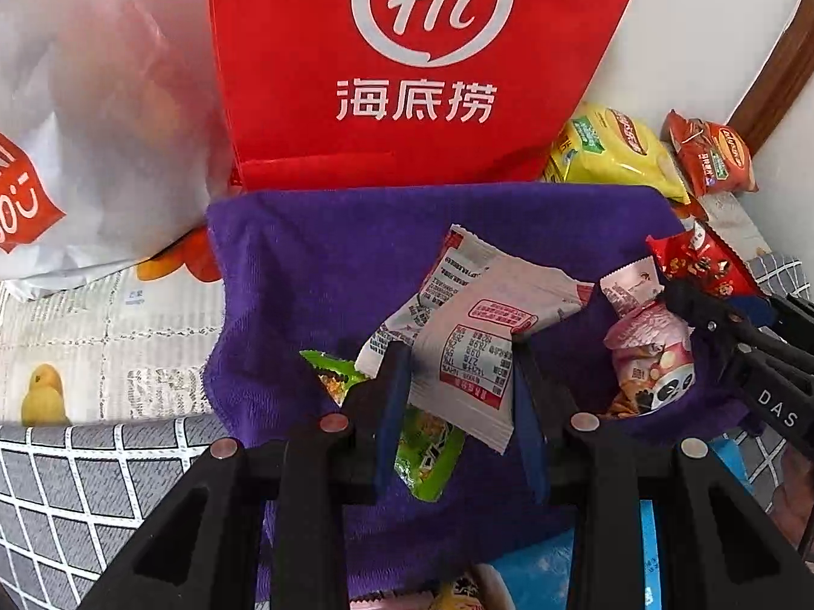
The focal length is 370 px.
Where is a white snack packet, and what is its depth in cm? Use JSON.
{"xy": [461, 352], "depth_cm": 11.3}
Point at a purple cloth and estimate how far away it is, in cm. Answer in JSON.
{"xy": [317, 267], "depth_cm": 20.9}
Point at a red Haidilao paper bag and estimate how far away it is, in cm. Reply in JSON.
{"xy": [418, 6], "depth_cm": 15.4}
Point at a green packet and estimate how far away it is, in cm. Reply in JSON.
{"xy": [431, 445], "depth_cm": 14.9}
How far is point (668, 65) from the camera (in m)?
0.359
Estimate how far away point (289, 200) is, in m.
0.203
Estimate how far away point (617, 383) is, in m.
0.214
